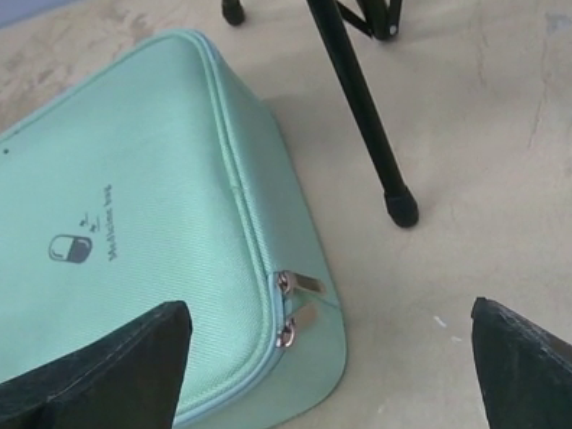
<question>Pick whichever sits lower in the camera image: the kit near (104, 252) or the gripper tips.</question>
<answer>the gripper tips</answer>
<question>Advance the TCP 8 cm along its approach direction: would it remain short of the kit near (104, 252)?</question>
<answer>yes</answer>
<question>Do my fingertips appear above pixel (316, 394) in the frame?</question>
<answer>yes</answer>
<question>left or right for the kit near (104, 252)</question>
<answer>left</answer>
